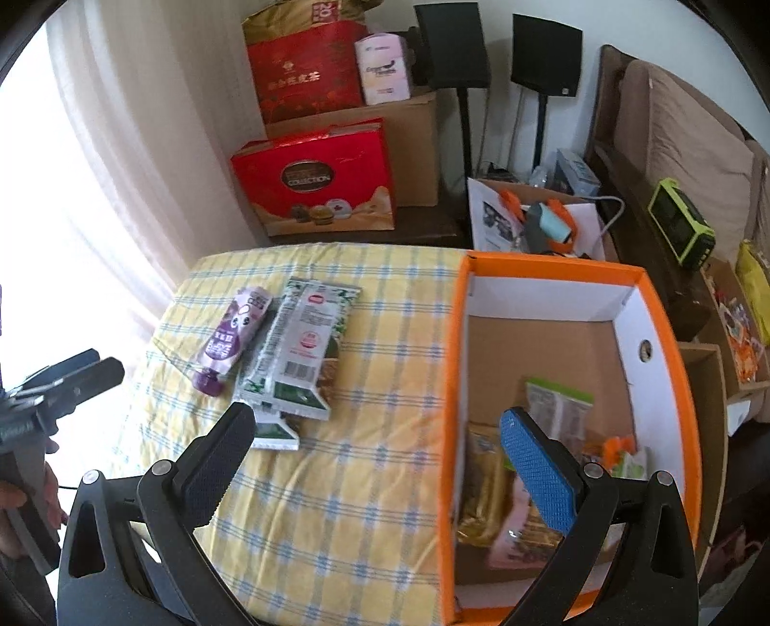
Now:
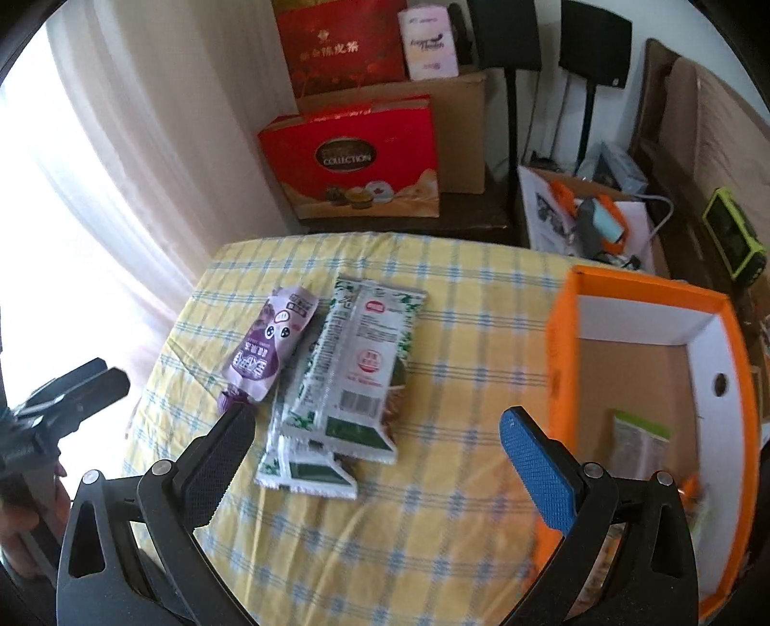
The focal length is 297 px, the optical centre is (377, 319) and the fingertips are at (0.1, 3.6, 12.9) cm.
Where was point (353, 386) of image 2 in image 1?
[295, 358]
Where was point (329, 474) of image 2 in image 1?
[277, 430]
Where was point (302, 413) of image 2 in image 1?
[256, 380]
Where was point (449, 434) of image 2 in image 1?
[375, 397]
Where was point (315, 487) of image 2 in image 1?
[266, 442]
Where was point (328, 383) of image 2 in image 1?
[276, 356]
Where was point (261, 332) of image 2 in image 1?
[228, 323]
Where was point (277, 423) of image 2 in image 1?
[238, 392]
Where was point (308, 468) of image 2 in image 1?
[261, 426]
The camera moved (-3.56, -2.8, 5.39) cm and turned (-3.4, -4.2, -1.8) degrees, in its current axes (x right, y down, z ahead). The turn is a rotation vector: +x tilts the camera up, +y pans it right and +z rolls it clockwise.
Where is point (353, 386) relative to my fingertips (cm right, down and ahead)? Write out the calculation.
Match in image 1: (295, 358)
Lens distortion: small
Corrected for the turn = (295, 358) rotated by (3.4, 4.2, 1.8) degrees = (318, 337)
Parallax in y = 337 − 386 = -49 px
Pixels from centre = 337 − 319 = 18 px
Depth = (focal length × move down − pixels from centre × move ahead) ÷ parallax = (297 × (-2.8) − 18 × 5.39) ÷ (-49) = (-831.6 − 97.02) ÷ (-49) = -928.62 ÷ (-49) = 19.0 cm
Right of the camera = (x − centre x) × depth ÷ focal length = (353 − 377) × 19.0 ÷ 297 = -1.5 cm
Down from the camera = (y − centre y) × depth ÷ focal length = (386 − 319) × 19.0 ÷ 297 = 4.3 cm
From the fingertips = (right, down, depth) − fingertips = (-1.5, 4.3, 19.0) − (0.1, 3.6, 12.9) = (-1.6, 0.7, 6.1) cm
Is that point where the fingertips would close? no
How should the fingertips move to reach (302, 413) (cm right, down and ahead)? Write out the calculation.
Match in image 1: (256, 380)
Lens distortion: small
Corrected for the turn = (256, 380) rotated by (3.4, 4.2, 1.8) degrees = (280, 357)
Parallax in y = 357 − 413 = -56 px
Pixels from centre = 357 − 319 = 38 px
Depth = (focal length × move down − pixels from centre × move ahead) ÷ parallax = (297 × (-2.8) − 38 × 5.39) ÷ (-56) = (-831.6 − 204.82) ÷ (-56) = -1036.42 ÷ (-56) = 18.5 cm
Right of the camera ≈ -5.0 cm
Down from the camera ≈ 6.3 cm
From the fingertips = (right, down, depth) − fingertips = (-5.0, 6.3, 18.5) − (0.1, 3.6, 12.9) = (-5.1, 2.7, 5.6) cm
Is that point where the fingertips would close? no
